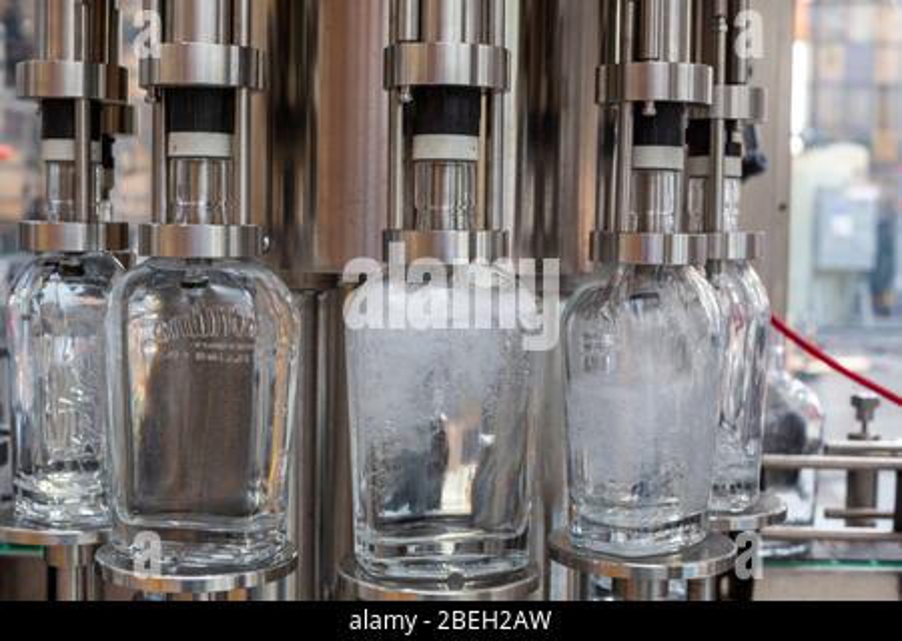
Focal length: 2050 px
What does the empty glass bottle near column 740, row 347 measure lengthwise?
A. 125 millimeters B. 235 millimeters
B.
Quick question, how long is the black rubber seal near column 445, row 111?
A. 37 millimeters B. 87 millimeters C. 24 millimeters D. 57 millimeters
A.
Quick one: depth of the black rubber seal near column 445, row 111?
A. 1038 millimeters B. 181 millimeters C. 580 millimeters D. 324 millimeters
A.
